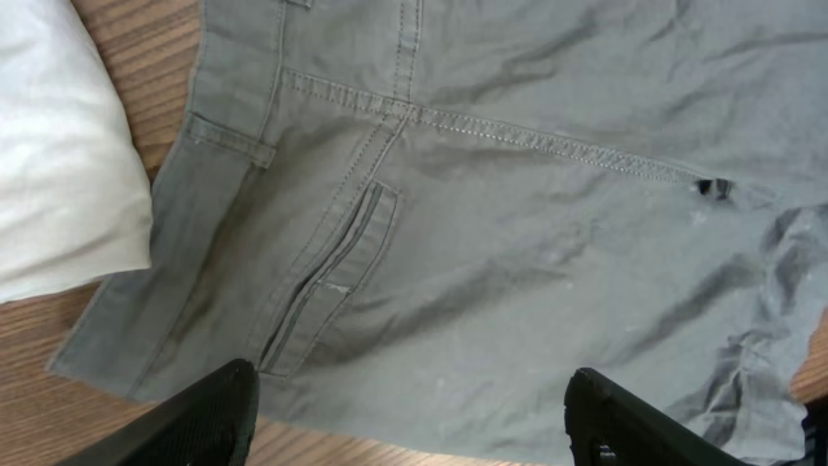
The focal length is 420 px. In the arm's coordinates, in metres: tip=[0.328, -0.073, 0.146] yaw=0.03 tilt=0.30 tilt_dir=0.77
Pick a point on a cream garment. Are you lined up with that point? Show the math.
Cream garment: pixel (75, 218)
Where the gripper would land: (353, 224)
Offset right in the image: about -0.118 m
Offset up in the image: about 0.018 m
Image right, in the arm's axes = (cos(yaw), sin(yaw)) = (cos(0.03), sin(0.03)) = (1.000, 0.030)
Image up, in the arm's axes = (-sin(yaw), cos(yaw)) = (-0.030, 1.000)
Move = offset right * image right + offset up * image up = -0.118 * (1.000, 0.030) + 0.018 * (-0.030, 1.000) = (-0.119, 0.014) m
Goal = tip + move = (0.328, -0.073) + (-0.119, 0.014) = (0.209, -0.059) m
Distance to move = sqrt((-0.119)^2 + 0.014^2) = 0.120 m
Lined up (within 0.02 m)? 0.120 >= 0.02, so no
